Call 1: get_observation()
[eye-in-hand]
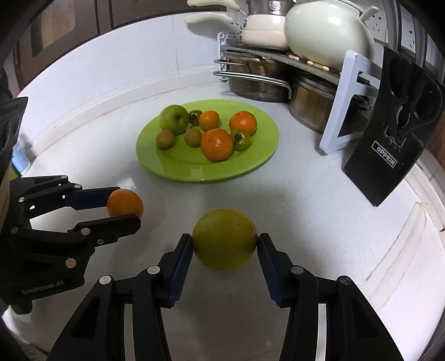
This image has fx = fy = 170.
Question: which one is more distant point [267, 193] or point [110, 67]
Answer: Point [110, 67]

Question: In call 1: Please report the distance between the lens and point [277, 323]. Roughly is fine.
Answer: 11 centimetres

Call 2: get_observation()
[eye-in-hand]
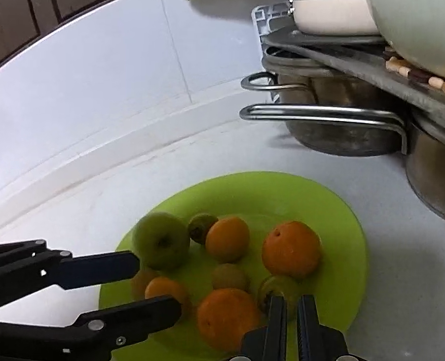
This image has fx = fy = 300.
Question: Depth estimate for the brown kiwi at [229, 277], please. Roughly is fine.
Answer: 20 centimetres

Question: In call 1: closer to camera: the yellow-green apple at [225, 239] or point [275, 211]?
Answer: The yellow-green apple at [225, 239]

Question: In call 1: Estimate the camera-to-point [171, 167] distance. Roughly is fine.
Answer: 20 centimetres

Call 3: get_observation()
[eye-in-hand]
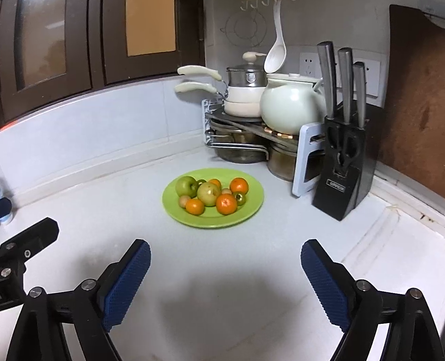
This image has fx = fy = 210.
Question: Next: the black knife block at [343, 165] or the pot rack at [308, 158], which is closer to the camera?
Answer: The black knife block

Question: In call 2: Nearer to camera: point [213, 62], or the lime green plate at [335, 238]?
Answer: The lime green plate at [335, 238]

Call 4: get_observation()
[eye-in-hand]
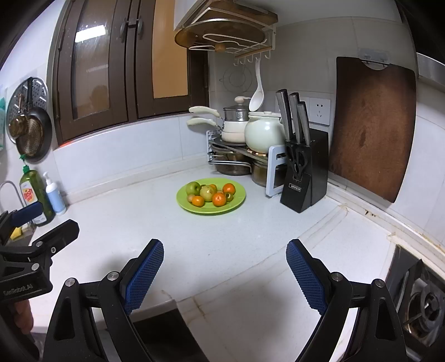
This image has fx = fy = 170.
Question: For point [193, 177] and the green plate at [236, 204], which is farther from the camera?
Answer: Point [193, 177]

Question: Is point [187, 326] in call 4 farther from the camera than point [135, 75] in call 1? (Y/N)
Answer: N

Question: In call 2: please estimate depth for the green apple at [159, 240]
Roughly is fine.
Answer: 23 centimetres

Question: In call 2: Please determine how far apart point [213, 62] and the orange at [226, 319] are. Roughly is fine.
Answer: 39 centimetres

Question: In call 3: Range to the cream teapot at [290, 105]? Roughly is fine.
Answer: 39 centimetres

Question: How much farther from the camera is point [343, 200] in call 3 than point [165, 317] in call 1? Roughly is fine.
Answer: 25 centimetres

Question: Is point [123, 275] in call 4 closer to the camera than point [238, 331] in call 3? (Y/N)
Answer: Y

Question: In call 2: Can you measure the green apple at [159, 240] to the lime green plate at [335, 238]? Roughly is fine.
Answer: 14 centimetres

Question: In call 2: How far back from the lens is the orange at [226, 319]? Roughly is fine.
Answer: 16 centimetres

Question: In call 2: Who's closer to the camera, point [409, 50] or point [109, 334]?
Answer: Point [109, 334]

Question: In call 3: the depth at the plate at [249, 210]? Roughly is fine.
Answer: 40 centimetres

